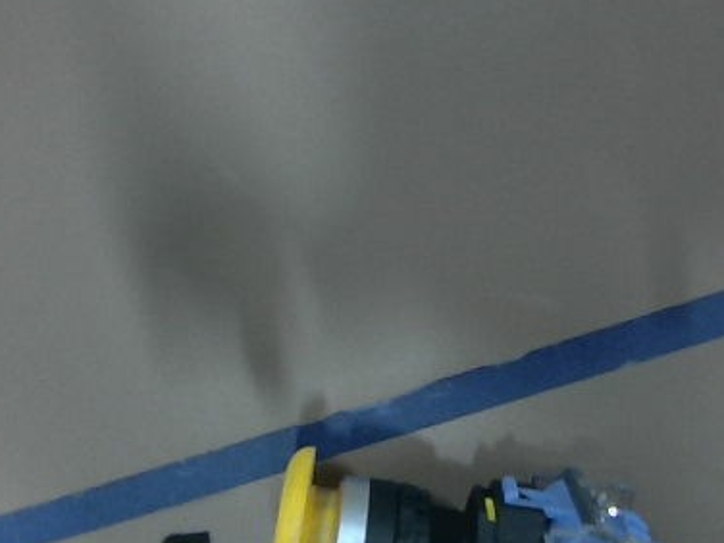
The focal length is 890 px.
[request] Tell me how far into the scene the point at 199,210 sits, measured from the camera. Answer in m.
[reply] 0.198 m.
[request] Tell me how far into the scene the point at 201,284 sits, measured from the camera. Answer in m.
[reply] 0.201 m.
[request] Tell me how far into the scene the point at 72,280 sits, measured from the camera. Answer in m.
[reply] 0.204 m.
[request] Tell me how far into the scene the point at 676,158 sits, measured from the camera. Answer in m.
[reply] 0.187 m.
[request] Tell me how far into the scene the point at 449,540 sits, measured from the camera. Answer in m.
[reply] 0.180 m.
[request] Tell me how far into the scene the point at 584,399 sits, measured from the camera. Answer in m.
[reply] 0.198 m.
